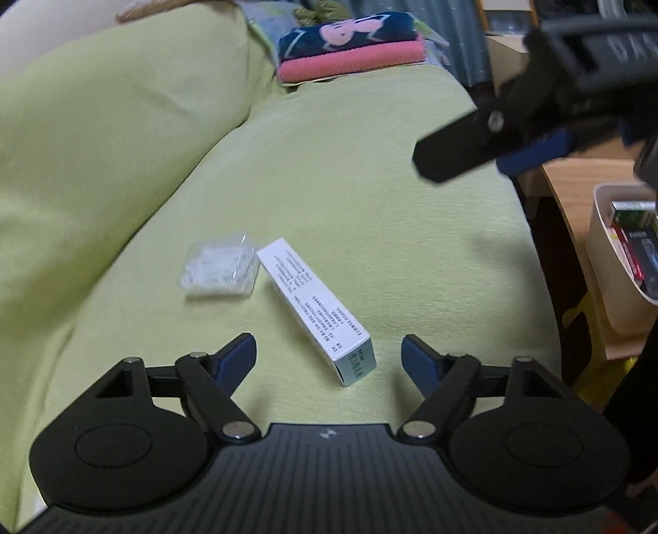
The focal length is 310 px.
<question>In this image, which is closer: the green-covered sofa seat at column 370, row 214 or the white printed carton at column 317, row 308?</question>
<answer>The white printed carton is the nearer one.</answer>
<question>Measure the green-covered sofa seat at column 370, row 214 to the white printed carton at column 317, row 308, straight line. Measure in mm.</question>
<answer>Best guess: 139mm.</answer>
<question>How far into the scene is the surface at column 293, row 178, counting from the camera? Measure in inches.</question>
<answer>That's 15.7in.</answer>
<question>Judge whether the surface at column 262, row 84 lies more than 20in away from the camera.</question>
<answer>Yep.</answer>
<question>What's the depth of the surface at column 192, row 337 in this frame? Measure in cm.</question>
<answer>Around 26.7cm.</answer>
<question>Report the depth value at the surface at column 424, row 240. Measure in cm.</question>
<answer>Looks like 25.6cm.</answer>
